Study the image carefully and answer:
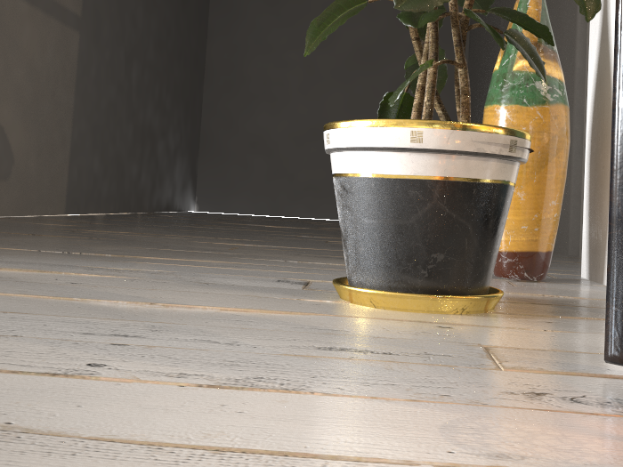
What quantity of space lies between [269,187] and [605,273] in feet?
19.9

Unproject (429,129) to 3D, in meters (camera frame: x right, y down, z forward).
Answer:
(0.18, -0.16, 1.18)

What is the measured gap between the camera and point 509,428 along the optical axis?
60 centimetres

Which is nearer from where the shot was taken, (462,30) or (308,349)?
(308,349)

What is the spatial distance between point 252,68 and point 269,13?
0.59 m

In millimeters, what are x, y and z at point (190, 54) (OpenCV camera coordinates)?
(-1130, -1658, 7227)

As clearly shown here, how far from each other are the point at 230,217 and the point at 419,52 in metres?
4.96

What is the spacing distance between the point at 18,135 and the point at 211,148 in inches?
155

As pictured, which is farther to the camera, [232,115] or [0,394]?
[232,115]

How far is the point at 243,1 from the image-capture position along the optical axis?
25.6ft

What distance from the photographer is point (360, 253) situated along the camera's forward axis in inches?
50.6

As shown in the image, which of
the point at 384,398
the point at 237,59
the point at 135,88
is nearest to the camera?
the point at 384,398

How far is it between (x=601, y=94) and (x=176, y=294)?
127 centimetres

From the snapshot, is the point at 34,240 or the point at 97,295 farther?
the point at 34,240

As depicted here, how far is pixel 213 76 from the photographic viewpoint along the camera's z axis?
7.86 m

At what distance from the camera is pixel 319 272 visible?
5.97 ft

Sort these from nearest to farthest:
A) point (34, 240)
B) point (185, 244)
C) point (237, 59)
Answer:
point (34, 240)
point (185, 244)
point (237, 59)

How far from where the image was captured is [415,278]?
1.24 metres

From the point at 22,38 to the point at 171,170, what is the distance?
3030mm

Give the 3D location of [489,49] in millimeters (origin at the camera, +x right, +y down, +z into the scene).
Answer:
(1407, -1454, 6078)

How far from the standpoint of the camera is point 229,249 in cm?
248

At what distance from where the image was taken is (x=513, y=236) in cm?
186

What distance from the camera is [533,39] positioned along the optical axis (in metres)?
1.85
